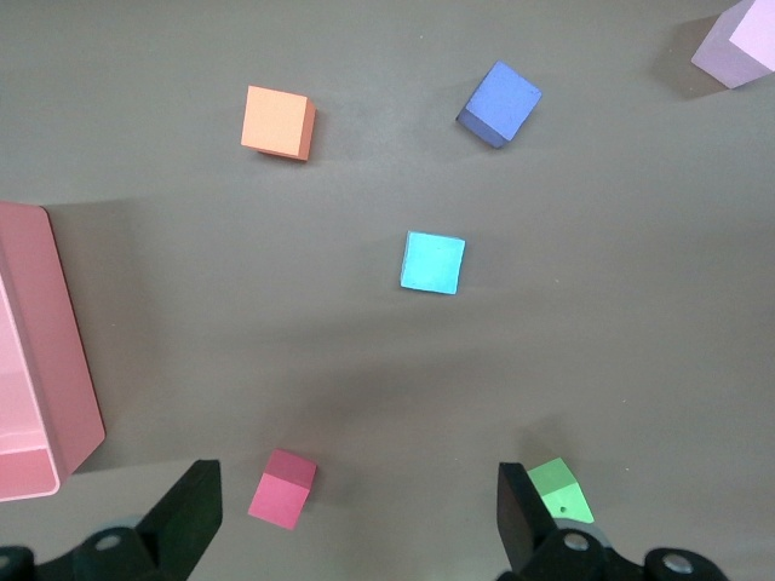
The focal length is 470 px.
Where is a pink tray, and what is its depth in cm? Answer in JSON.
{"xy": [68, 363], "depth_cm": 54.1}
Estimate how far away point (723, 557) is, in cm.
65.0
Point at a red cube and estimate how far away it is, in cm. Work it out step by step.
Location: (283, 489)
Edge pixels: (261, 480), (307, 498)
Size in pixels = √((307 − 261)² + (498 − 480)²) = 49 px
Real size ≈ 5.9 cm
Distance = focal length × real size ÷ size in pixels = 470 × 5.9 ÷ 49 = 56.6 cm
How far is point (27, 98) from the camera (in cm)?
52.4
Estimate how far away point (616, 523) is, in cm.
63.8
